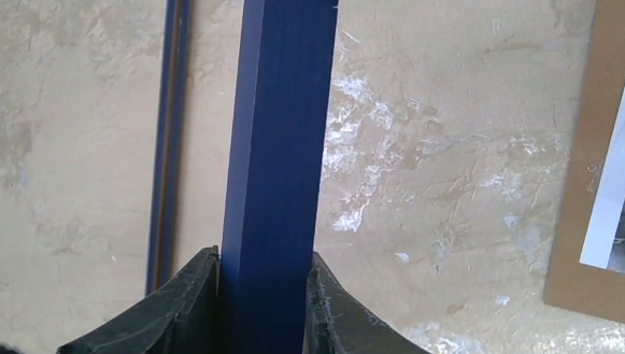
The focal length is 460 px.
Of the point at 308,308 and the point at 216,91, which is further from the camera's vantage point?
the point at 216,91

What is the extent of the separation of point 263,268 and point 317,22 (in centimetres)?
6.2

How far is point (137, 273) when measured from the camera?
1.460 feet

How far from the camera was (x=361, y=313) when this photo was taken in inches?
3.70

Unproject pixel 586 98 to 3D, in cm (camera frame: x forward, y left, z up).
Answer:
(29.0, -16.6, 4.8)

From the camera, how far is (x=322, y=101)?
0.115m

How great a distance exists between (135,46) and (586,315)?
1.424ft

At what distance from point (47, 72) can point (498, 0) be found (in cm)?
46.1

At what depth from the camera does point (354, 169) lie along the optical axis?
35.3 cm

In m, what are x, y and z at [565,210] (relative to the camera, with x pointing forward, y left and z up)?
(0.294, -0.156, -0.021)

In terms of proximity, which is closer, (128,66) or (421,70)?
(421,70)

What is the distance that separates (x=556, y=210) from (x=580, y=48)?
0.101 meters

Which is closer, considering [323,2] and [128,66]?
[323,2]

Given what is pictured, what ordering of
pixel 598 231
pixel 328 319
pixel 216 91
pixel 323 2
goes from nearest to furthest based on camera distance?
pixel 328 319 → pixel 323 2 → pixel 598 231 → pixel 216 91

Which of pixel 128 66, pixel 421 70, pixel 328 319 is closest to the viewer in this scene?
pixel 328 319

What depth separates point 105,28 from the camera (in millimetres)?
463

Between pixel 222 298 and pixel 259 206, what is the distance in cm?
2.7

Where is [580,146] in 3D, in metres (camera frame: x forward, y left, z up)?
(0.290, -0.163, 0.018)

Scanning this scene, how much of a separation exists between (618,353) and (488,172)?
131 millimetres

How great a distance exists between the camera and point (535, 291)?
0.994 feet

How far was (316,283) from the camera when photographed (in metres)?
0.112

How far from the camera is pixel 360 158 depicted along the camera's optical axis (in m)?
0.351

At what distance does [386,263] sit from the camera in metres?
0.343
